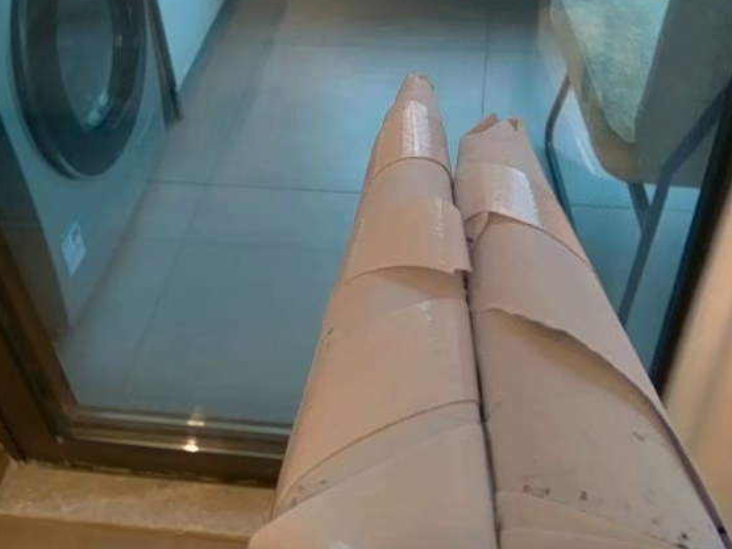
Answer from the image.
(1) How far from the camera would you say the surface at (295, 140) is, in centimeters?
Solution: 88.6 cm
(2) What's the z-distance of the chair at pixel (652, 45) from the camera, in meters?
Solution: 0.728 m
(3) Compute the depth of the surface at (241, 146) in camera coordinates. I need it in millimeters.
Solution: 906 mm
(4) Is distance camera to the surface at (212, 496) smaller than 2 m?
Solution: Yes
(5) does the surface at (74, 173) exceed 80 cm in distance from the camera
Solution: Yes
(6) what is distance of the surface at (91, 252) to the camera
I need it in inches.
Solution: 42.3 in
